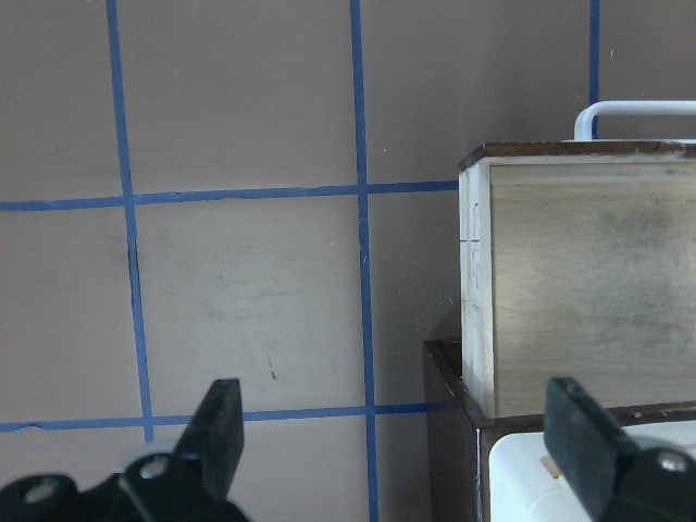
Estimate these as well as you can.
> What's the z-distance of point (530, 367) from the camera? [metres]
About 0.415 metres
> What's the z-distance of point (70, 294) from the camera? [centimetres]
About 52.8 centimetres
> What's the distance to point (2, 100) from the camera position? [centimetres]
About 50.4 centimetres
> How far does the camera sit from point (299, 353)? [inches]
About 21.3 inches
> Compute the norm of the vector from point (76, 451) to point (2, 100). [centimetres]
About 37.2 centimetres
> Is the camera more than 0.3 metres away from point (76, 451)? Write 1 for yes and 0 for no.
1
